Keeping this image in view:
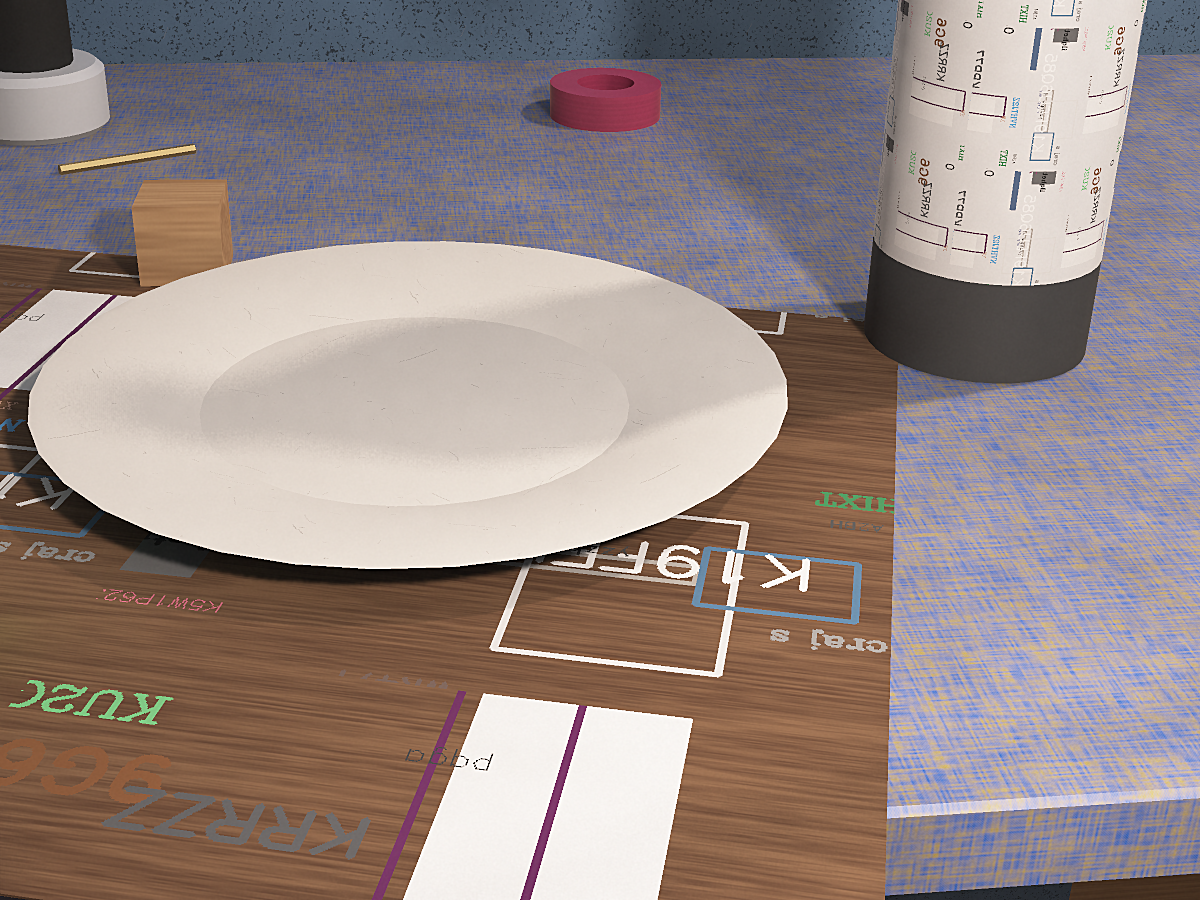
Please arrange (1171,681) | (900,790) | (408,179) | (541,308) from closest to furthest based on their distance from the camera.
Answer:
(900,790)
(1171,681)
(541,308)
(408,179)

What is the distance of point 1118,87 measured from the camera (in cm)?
59.2

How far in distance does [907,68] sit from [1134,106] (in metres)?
0.43

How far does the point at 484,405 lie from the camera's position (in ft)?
1.96

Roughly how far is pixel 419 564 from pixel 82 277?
301 mm

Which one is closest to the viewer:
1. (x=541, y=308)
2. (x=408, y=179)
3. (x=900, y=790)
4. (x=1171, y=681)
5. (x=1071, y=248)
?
(x=900, y=790)

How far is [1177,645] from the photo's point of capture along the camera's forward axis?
479 mm

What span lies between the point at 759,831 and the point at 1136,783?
0.330ft

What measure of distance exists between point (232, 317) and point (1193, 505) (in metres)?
0.36

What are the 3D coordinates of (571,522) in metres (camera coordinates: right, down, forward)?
(-0.009, 0.022, 0.506)

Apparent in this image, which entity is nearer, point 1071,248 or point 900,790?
point 900,790

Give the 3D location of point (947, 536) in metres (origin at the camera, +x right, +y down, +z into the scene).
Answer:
(0.111, 0.028, 0.531)

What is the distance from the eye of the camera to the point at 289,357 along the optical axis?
0.63 meters

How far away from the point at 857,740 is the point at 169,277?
1.278 feet

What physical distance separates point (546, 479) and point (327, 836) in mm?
179

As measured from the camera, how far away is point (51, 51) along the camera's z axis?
2.820 ft

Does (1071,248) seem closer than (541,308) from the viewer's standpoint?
Yes

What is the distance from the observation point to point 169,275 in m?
0.70

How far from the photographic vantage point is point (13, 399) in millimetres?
601

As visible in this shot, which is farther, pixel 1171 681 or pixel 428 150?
pixel 428 150

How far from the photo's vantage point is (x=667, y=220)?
78.6 centimetres

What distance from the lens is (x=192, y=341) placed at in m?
0.63

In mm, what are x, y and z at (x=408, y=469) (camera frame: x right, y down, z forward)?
(-64, 6, 552)
